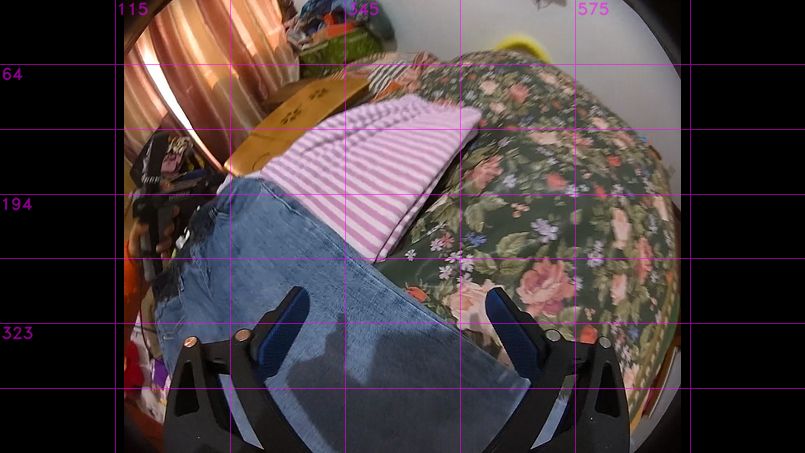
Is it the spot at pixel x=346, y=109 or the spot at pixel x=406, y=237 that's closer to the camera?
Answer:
the spot at pixel x=406, y=237
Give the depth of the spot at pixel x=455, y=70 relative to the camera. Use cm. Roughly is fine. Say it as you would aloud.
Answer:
forty-one centimetres
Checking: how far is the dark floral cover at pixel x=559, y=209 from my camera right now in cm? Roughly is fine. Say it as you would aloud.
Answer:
eighteen centimetres
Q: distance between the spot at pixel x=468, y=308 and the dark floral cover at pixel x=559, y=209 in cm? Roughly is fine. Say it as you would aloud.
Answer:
fourteen centimetres
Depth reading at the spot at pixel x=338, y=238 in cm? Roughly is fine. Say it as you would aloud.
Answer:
nineteen centimetres
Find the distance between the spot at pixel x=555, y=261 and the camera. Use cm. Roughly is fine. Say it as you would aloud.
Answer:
seventeen centimetres
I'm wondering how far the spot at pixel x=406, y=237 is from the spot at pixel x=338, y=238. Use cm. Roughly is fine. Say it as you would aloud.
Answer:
seven centimetres
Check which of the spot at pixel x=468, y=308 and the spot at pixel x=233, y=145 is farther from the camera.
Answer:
the spot at pixel x=233, y=145
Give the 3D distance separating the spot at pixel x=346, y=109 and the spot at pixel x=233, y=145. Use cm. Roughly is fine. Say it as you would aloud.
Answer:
one hundred eleven centimetres
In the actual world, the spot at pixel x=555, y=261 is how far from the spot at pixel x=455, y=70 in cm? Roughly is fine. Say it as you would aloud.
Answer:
forty-nine centimetres
